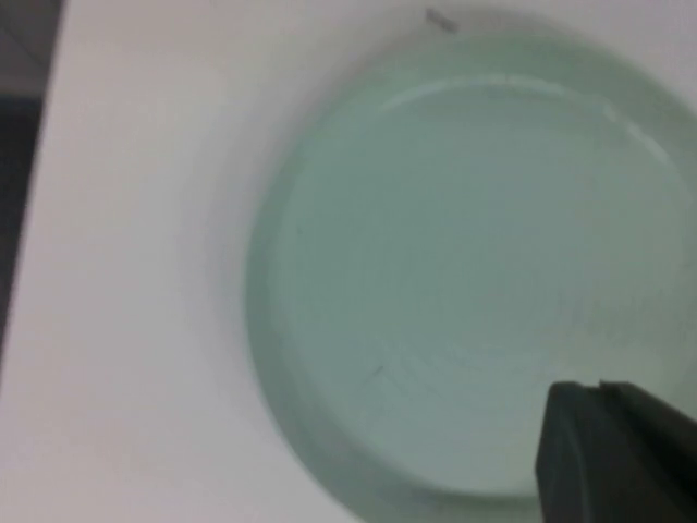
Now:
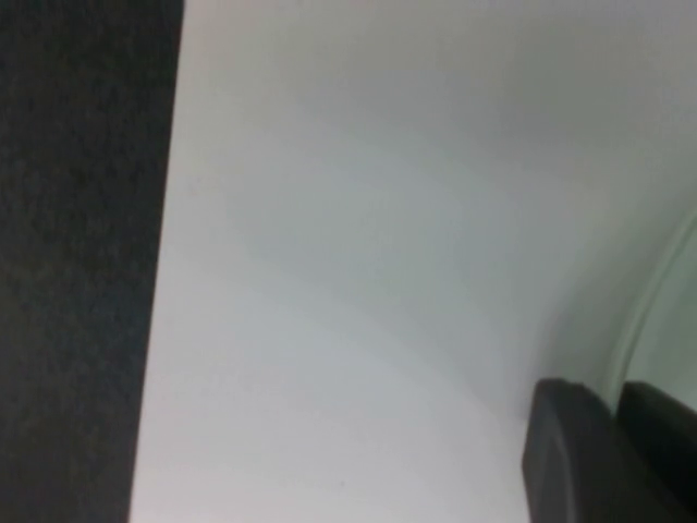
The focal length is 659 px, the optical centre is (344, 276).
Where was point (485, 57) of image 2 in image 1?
[201, 47]
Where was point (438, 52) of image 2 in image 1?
[176, 45]
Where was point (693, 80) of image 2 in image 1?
[308, 57]
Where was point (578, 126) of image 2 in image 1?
[253, 81]
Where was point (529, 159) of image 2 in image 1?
[230, 98]
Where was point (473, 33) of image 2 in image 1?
[193, 35]
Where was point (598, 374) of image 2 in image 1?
[280, 212]
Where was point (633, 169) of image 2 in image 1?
[284, 102]
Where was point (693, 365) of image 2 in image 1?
[329, 203]
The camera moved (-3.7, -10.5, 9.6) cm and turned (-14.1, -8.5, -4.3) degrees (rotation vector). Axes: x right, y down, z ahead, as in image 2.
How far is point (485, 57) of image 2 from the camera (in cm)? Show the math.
Same point in image 1: (201, 47)
Lens distortion: small
Without the rotation = (201, 47) rotated by (14.1, 8.5, 4.3) degrees = (315, -157)
Shift in y = -157 - 57 = -214 px
Pixels from centre = -157 - 276 = -433 px
Depth = (focal length * move down - pixels from centre * move ahead) / shift = (659 * (-10.5) - (-433) * 9.6) / (-214) = (-6919.5 - (-4156.8)) / (-214) = -2762.7 / (-214) = 12.9 cm
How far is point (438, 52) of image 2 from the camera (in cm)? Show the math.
Same point in image 1: (176, 45)
Lens distortion: small
Without the rotation = (176, 45) rotated by (14.1, 8.5, 4.3) degrees = (288, -160)
Shift in y = -160 - 52 = -212 px
Pixels from centre = -160 - 276 = -436 px
Depth = (focal length * move down - pixels from centre * move ahead) / shift = (659 * (-10.5) - (-436) * 9.6) / (-212) = (-6919.5 - (-4185.6)) / (-212) = -2733.9 / (-212) = 12.9 cm
